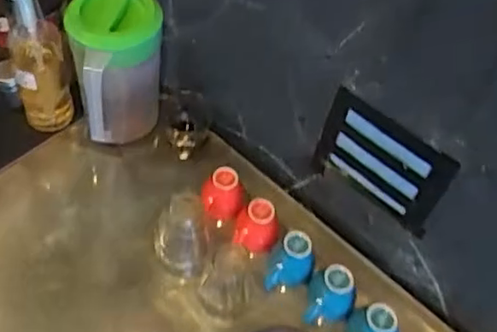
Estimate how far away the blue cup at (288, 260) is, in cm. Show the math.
Endpoints: (290, 230), (290, 287)
Actual size ≈ 7.3 cm
Apparent size = 287 − 230 = 57 px
Focal length ≈ 590 px
Depth = focal length × actual size ÷ apparent size = 590 × 7.3 ÷ 57 = 75.6 cm
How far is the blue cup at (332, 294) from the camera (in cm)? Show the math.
Endpoints: (330, 264), (330, 323)
Actual size ≈ 7.4 cm
Apparent size = 323 − 264 = 59 px
Depth = focal length × actual size ÷ apparent size = 590 × 7.4 ÷ 59 = 74.0 cm
